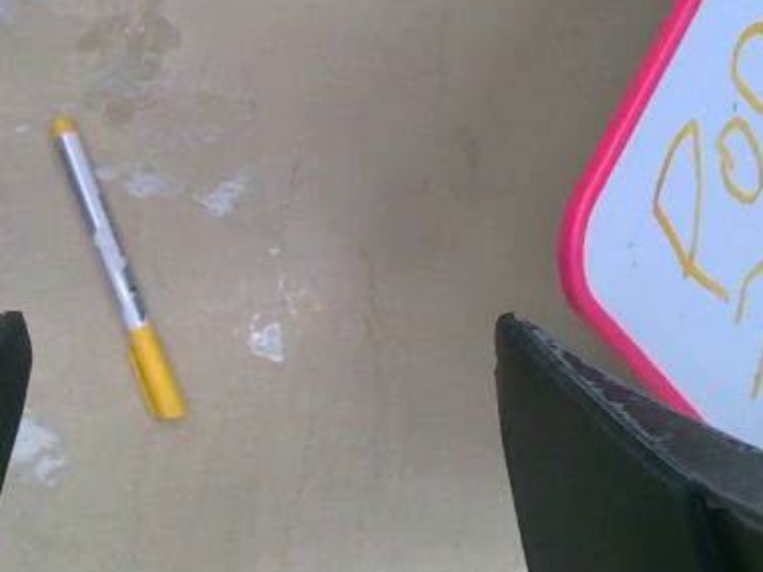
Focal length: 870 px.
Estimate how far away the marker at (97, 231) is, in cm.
38.7
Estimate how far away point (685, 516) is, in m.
0.079
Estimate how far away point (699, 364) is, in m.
0.278
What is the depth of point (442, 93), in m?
0.429
